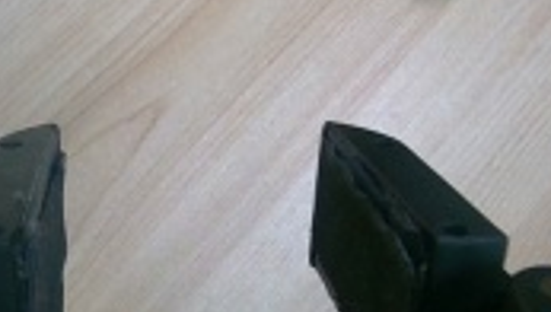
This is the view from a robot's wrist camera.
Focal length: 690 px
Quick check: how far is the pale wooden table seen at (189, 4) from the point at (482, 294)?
5.3 inches
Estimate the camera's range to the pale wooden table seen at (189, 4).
7.7 inches
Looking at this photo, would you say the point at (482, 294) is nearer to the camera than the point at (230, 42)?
Yes
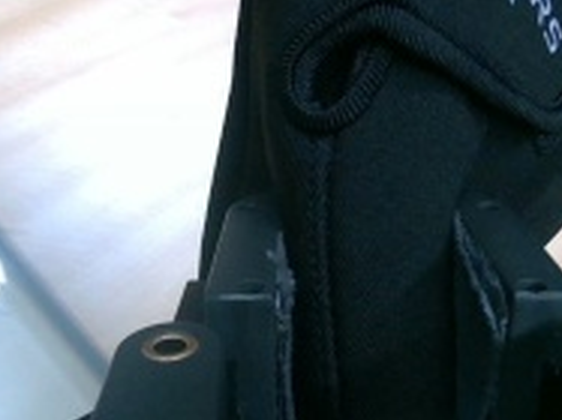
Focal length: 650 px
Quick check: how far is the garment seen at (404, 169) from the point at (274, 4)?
1.1 inches
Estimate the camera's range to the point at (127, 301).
12.2 inches
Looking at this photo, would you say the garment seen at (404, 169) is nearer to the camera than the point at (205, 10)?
Yes
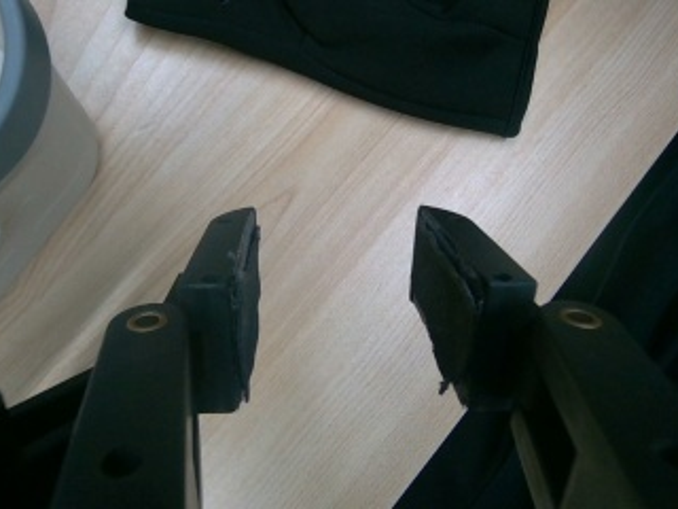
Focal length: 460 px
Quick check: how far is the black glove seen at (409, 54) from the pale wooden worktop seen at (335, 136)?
1.9 inches
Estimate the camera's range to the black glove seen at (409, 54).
8.1 inches
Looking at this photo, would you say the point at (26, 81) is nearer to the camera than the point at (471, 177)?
Yes
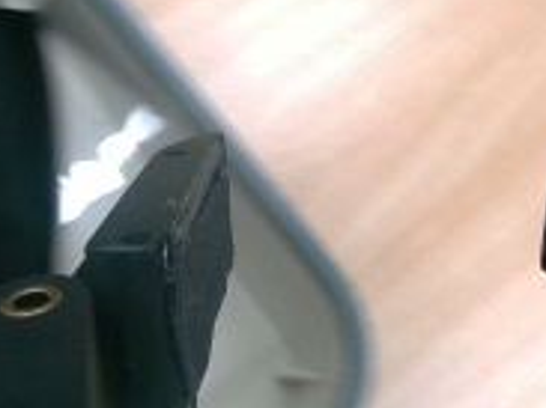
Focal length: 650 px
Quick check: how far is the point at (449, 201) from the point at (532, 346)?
2.8 inches
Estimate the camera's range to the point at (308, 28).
11.7 inches
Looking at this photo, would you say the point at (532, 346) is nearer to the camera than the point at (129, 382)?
No
